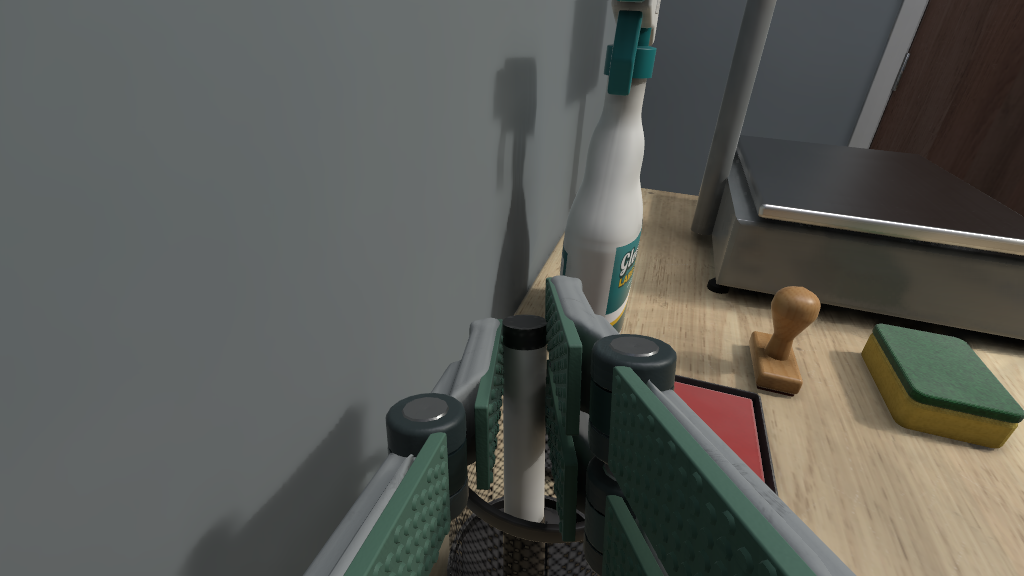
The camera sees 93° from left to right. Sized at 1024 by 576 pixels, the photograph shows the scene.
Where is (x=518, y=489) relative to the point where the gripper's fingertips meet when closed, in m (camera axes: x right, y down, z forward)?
(-0.002, 0.050, 0.021)

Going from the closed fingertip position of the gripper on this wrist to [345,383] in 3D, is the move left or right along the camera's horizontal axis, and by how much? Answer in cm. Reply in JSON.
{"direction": "left", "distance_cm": 7.4}

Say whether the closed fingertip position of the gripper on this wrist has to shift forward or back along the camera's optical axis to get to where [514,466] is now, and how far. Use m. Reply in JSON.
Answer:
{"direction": "forward", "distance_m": 0.019}

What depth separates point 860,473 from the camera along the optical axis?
308 mm

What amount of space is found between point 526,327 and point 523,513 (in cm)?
7.9

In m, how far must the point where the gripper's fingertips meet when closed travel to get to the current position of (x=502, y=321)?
0.023

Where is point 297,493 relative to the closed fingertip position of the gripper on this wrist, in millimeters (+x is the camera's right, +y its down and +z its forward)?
(-86, 47, 12)

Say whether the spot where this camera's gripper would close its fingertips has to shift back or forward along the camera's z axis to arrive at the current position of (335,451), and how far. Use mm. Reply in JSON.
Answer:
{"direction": "forward", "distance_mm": 33}

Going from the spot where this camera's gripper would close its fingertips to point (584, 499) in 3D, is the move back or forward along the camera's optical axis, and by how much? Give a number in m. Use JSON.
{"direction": "back", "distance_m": 0.028}

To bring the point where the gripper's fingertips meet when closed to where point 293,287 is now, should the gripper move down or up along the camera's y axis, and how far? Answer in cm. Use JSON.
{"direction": "up", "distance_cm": 3.1}

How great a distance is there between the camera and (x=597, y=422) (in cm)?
11.7

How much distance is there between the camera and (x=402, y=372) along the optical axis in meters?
0.253

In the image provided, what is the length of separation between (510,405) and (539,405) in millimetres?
11

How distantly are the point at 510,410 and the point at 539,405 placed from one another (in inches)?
0.45

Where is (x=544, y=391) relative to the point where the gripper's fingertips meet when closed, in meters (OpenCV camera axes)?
(0.008, 0.009, 0.015)

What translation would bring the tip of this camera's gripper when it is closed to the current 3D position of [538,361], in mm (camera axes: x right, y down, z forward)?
(5, -3, 8)

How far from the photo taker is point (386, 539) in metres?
0.083

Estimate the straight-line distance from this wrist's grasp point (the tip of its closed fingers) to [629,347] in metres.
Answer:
0.064

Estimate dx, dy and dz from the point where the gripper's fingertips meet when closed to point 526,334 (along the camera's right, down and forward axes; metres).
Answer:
(0.001, -0.014, 0.004)

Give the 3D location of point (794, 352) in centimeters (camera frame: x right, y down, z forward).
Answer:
(24.3, 5.5, 41.9)
